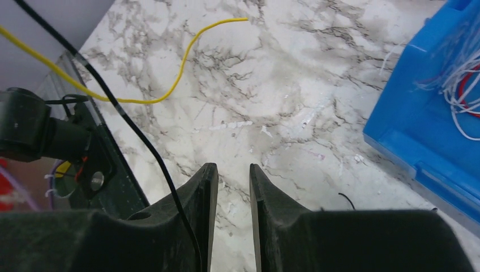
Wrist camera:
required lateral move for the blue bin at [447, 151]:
Right.
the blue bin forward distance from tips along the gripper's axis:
3.2 cm.
